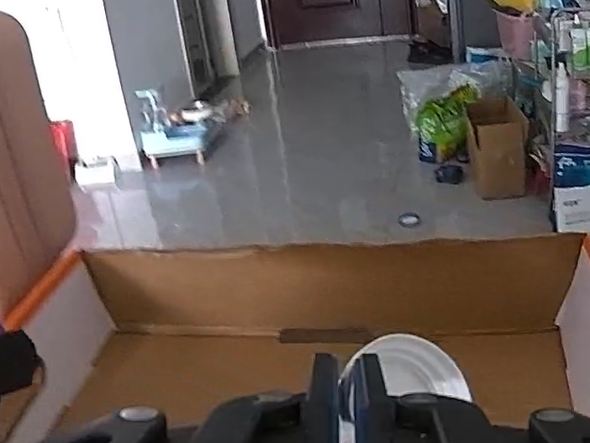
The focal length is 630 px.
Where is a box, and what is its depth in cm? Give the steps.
Position in the image: (497, 128)
Edge pixels: (469, 148), (525, 147)
Apparent size = sqrt((525 - 469)^2 + (148 - 147)^2) = 56 px
True size: about 19.3 cm
Depth = focal length * true size / apparent size = 630 * 19.3 / 56 = 217.1 cm
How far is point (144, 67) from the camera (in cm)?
284.2
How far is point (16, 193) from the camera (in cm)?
41.3
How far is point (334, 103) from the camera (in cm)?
335.0
